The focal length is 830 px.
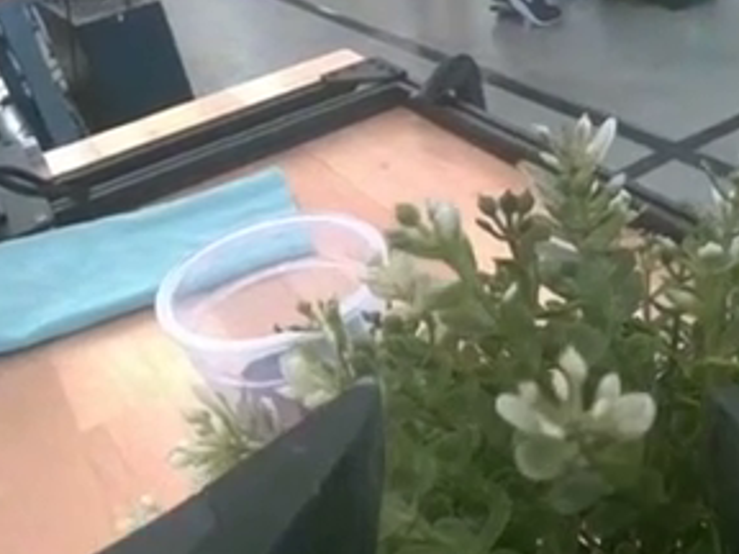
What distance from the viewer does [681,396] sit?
4.77 inches

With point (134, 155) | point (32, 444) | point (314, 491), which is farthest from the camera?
point (134, 155)

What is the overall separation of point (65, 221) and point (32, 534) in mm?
301

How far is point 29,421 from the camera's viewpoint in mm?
474

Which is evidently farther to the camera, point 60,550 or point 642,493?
point 60,550

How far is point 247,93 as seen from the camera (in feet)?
2.636

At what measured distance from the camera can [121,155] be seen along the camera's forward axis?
0.704 metres

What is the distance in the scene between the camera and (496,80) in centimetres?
291.8

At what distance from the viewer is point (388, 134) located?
2.274 ft

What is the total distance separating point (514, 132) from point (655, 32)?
8.877ft

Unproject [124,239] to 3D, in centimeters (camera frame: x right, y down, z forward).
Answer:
(-16.5, -2.5, 59.6)

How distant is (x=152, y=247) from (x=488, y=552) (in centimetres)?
49.5

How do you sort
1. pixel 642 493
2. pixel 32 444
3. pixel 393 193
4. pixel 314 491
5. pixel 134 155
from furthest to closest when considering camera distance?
1. pixel 134 155
2. pixel 393 193
3. pixel 32 444
4. pixel 642 493
5. pixel 314 491

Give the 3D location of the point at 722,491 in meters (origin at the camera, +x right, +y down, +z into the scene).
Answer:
(0.042, 0.026, 0.094)

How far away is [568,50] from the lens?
3.020m

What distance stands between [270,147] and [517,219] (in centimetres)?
58.2

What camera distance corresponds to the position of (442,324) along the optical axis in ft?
0.433

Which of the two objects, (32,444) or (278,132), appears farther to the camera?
(278,132)

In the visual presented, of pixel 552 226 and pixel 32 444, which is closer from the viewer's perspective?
pixel 552 226

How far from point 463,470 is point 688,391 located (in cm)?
3.7

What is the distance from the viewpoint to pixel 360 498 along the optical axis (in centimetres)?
9.2

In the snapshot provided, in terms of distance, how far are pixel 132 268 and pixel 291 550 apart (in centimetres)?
51.9

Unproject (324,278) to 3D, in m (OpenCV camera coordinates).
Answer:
(-0.021, 0.001, 0.437)
